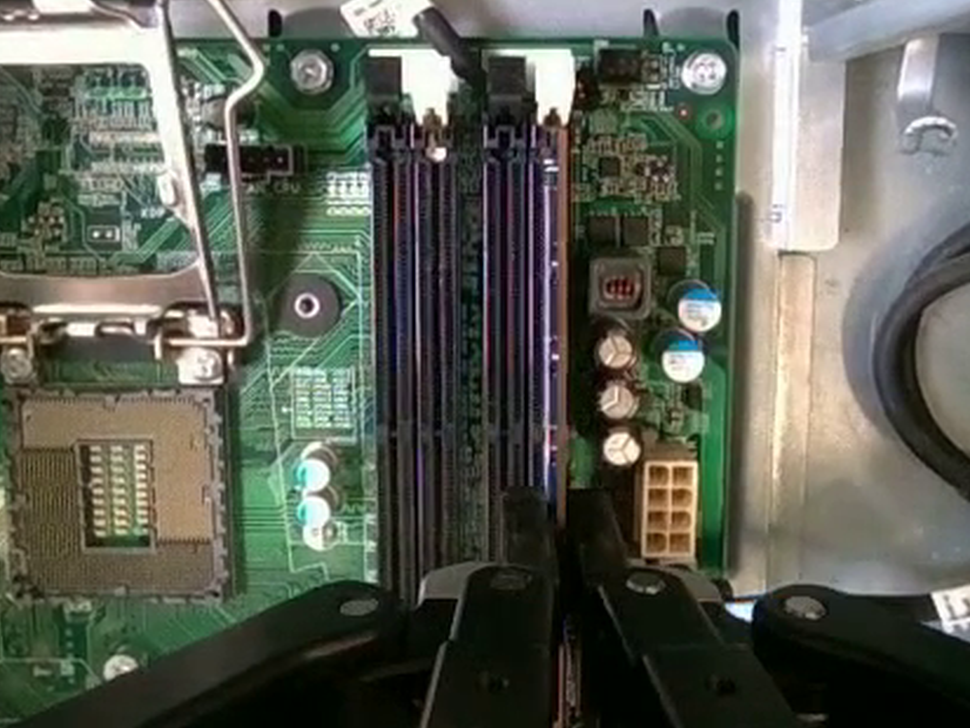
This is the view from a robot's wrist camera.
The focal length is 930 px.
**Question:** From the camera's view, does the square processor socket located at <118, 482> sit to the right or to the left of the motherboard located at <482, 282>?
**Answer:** left

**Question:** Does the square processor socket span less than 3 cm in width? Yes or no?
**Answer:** no

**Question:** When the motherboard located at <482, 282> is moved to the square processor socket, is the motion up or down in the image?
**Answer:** down

